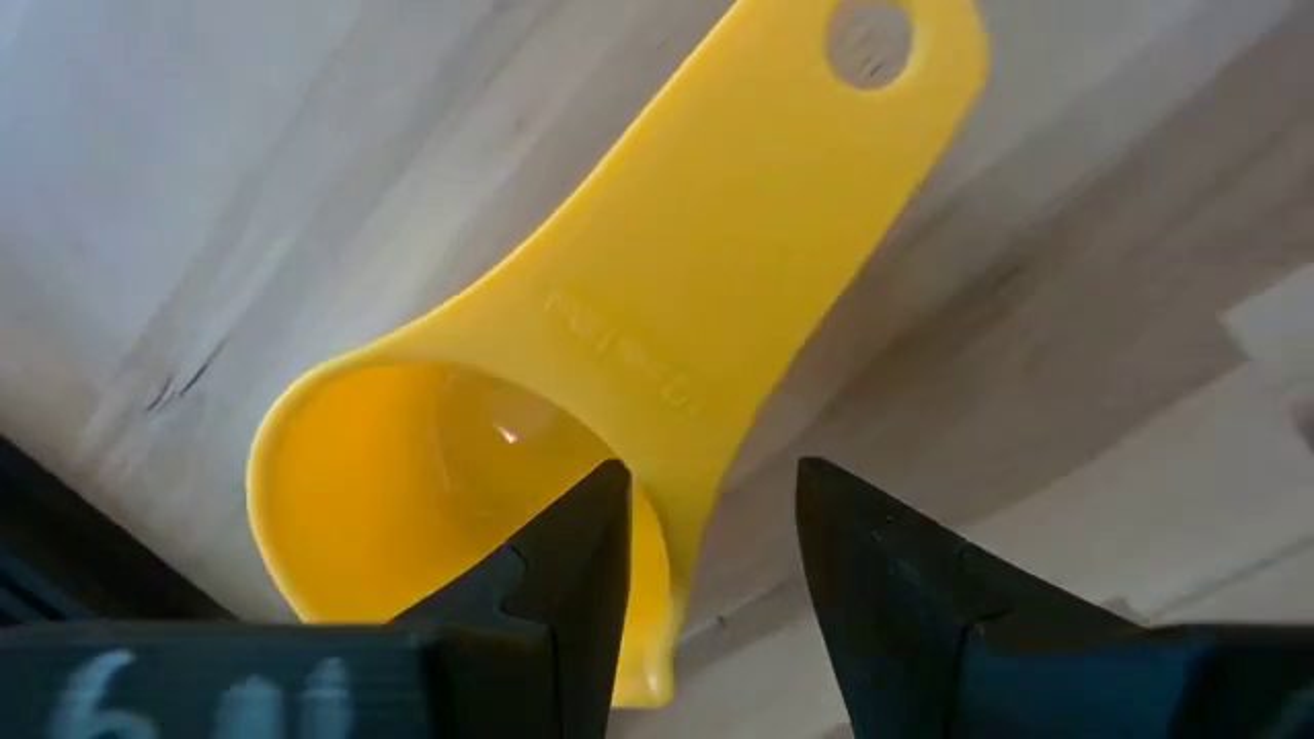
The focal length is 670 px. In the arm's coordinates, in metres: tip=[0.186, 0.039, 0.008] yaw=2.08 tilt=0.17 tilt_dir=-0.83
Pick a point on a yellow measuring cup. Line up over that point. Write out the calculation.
Yellow measuring cup: pixel (608, 352)
Spot straight below the gripper: (722, 491)
Offset right in the picture ≈ -0.013 m
Offset up in the picture ≈ 0.029 m
Picture right, in the arm's axes = (cos(yaw), sin(yaw)) = (cos(2.08), sin(2.08)) = (-0.487, 0.873)
Picture up, in the arm's axes = (-sin(yaw), cos(yaw)) = (-0.873, -0.487)
Move = offset right · picture right + offset up · picture up = -0.013 · (-0.487, 0.873) + 0.029 · (-0.873, -0.487) = (-0.019, -0.025) m
New position = tip + move = (0.186, 0.039) + (-0.019, -0.025) = (0.167, 0.014) m
Distance to move = √((-0.019)² + (-0.025)²) = 0.031 m
Lined up before the move (within 0.02 m)? 0.031 ≥ 0.02, so no
